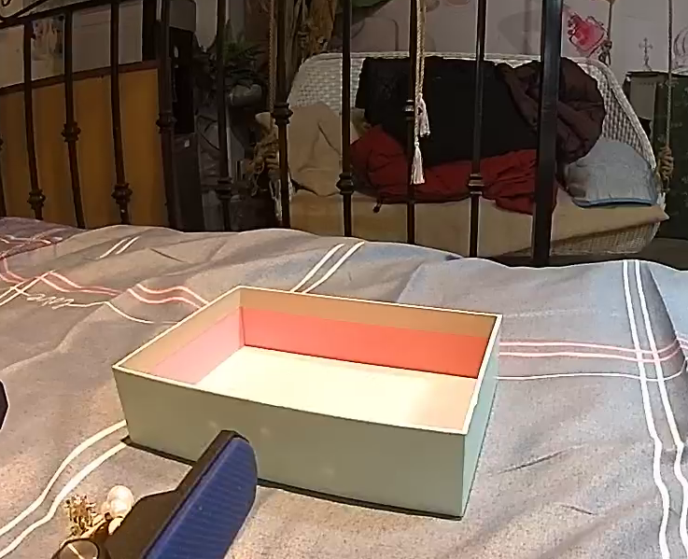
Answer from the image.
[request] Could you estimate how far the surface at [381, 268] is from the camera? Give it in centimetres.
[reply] about 59.2 cm
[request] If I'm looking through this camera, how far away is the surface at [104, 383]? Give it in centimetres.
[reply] about 37.6 cm
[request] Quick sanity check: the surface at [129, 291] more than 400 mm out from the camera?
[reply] yep
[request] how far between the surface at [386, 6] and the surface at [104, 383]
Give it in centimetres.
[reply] about 250.0 cm
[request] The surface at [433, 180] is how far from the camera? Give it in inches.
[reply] about 58.5 in
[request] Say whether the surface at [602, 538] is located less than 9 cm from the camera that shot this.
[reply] nope
